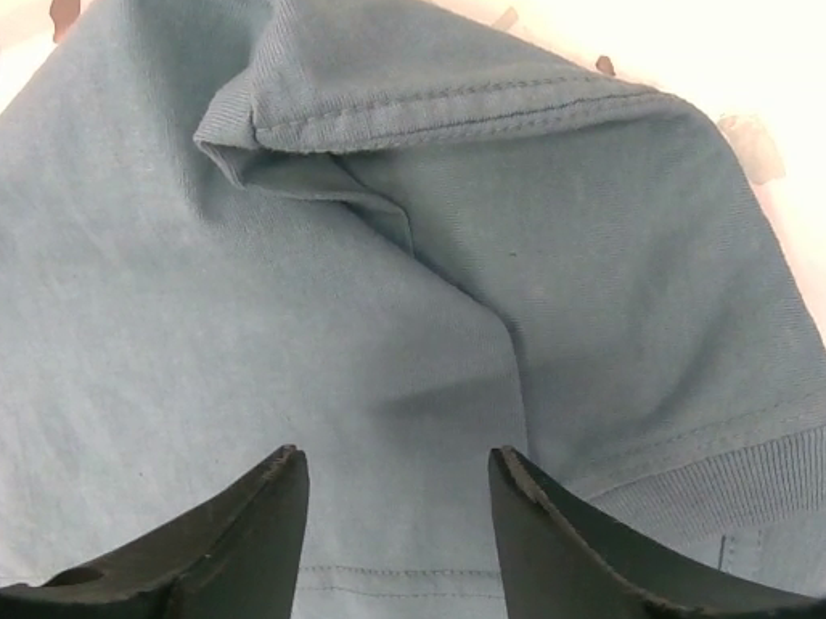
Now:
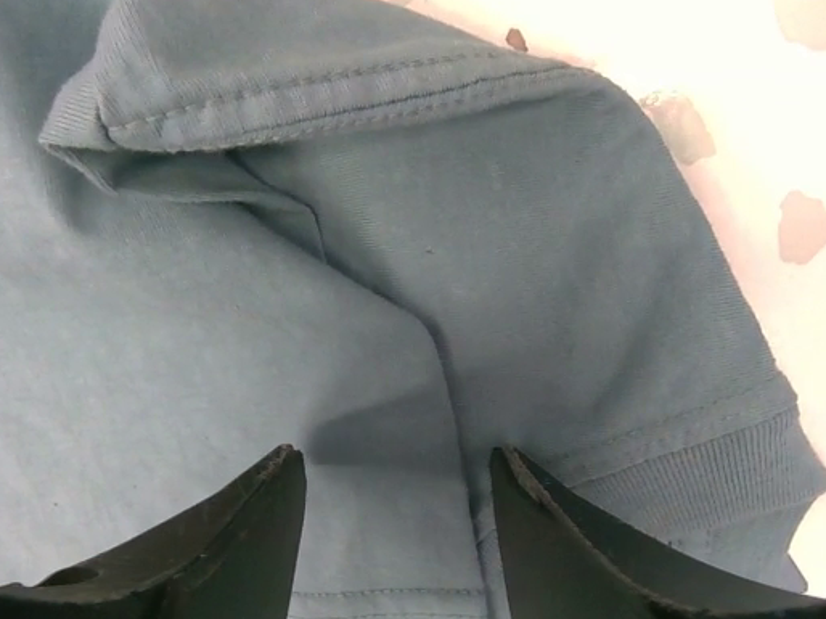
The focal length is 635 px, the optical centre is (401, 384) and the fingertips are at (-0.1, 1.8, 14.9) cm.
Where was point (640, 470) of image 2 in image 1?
[700, 467]
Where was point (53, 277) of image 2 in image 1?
[170, 261]
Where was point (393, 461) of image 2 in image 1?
[465, 448]
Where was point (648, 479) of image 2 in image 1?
[707, 476]
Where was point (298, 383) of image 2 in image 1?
[379, 371]
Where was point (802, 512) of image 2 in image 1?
out of view
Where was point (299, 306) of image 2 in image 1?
[393, 298]
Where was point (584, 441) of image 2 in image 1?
[648, 437]
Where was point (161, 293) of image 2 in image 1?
[269, 280]
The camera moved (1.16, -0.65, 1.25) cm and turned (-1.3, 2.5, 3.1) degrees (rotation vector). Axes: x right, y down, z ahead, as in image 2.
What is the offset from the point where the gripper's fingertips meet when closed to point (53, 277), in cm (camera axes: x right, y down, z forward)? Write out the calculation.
Same point in image 1: (170, 261)
Lens distortion: small
With the camera's turn undone = (170, 261) rotated by (1.3, -2.5, -3.1) degrees = (130, 257)
Parallax in x = 130 - 53 = 77 px
Pixels from centre = 130 - 401 = -271 px
Depth = (focal length * move right - pixels from centre * move ahead) / parallax = (635 * 1.16 - (-271) * 1.25) / 77 = (736.6 - (-338.75)) / 77 = 1075.35 / 77 = 14.0 cm
Right of the camera = (x - centre x) * depth / focal length = (53 - 401) * 14.0 / 635 = -7.7 cm
Down from the camera = (y - centre y) * depth / focal length = (277 - 384) * 14.0 / 635 = -2.4 cm
Offset = (right, down, depth) - fingertips = (-7.7, -2.4, 14.0) - (-0.1, 1.8, 14.9) = (-7.6, -4.2, -0.9) cm
Between the fingers? no
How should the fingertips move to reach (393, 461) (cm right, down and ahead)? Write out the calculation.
Same point in image 1: (465, 448)
Lens distortion: small
With the camera's turn undone = (465, 448) rotated by (1.3, -2.5, -3.1) degrees = (440, 430)
Parallax in x = 440 - 393 = 47 px
Pixels from centre = 440 - 401 = 39 px
Depth = (focal length * move right - pixels from centre * move ahead) / parallax = (635 * 1.16 - 39 * 1.25) / 47 = (736.6 - 48.75) / 47 = 687.85 / 47 = 14.6 cm
Right of the camera = (x - centre x) * depth / focal length = (393 - 401) * 14.6 / 635 = -0.2 cm
Down from the camera = (y - centre y) * depth / focal length = (461 - 384) * 14.6 / 635 = 1.8 cm
Offset = (right, down, depth) - fingertips = (-0.2, 1.8, 14.6) - (-0.1, 1.8, 14.9) = (-0.1, 0.0, -0.3) cm
Between the fingers? yes
